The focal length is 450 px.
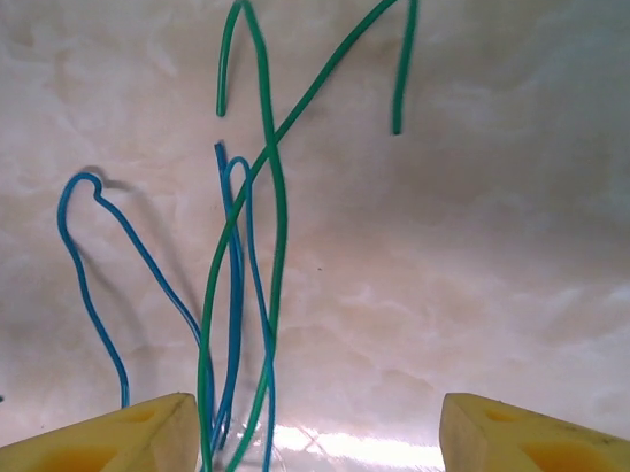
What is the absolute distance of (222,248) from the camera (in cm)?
17.6

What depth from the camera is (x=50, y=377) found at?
7.84 inches

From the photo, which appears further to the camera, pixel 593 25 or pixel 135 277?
pixel 135 277

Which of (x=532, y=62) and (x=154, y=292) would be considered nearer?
(x=532, y=62)

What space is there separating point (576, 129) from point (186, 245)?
0.145 meters

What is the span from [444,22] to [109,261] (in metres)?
0.158

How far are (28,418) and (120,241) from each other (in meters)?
0.096

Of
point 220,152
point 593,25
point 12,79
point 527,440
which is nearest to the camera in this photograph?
point 527,440

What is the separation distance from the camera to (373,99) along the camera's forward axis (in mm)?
161

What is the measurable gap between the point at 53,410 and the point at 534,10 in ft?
0.813

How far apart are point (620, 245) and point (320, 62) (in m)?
0.119

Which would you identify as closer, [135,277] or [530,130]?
[530,130]

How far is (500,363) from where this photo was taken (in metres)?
0.154

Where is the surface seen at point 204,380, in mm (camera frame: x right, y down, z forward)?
(-44, 57, 178)

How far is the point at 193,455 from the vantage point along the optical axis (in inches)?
3.59

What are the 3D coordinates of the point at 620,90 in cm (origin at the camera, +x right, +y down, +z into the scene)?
(9.7, -4.6, 14.2)

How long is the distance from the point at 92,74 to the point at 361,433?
17.9 cm

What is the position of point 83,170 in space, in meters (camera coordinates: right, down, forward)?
(-0.097, -0.028, 0.190)

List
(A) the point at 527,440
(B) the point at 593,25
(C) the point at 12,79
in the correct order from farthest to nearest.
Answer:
(C) the point at 12,79
(B) the point at 593,25
(A) the point at 527,440

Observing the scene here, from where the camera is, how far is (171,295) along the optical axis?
18.2 cm

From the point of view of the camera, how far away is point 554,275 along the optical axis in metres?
0.149

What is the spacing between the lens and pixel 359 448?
0.549 feet

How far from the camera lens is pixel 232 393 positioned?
0.178 m
